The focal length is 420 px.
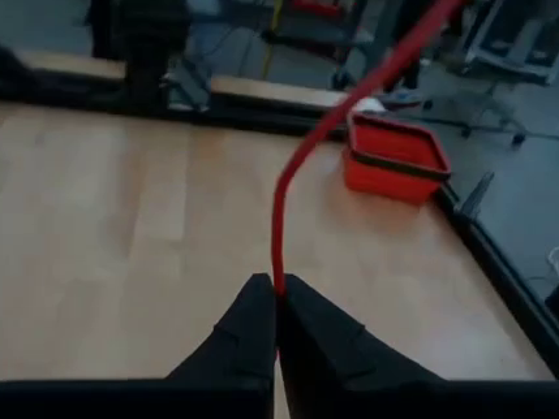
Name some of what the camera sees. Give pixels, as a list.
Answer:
- red cord (276,245)

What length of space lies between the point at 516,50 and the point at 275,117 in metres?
2.54

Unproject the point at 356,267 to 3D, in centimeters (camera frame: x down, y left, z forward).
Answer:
(5.4, -7.0, 39.9)

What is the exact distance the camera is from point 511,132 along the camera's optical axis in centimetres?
292.8

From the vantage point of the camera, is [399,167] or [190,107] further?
[190,107]

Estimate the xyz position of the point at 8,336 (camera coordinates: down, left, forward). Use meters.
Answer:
(0.085, 0.180, 0.260)

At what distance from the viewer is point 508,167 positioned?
8.293 feet

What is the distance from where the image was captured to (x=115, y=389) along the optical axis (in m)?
0.03

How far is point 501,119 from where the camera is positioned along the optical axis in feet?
10.06

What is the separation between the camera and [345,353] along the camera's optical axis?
0.211 ft

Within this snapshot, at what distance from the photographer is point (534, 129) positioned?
122.57 inches

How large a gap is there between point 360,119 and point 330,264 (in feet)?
0.78

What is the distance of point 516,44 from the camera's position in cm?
257.3

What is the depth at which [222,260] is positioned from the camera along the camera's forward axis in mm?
363

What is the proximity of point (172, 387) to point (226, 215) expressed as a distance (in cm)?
38.3

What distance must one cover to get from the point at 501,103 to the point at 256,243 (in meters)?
3.25

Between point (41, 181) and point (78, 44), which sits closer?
point (41, 181)

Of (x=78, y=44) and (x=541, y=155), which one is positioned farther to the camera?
(x=541, y=155)
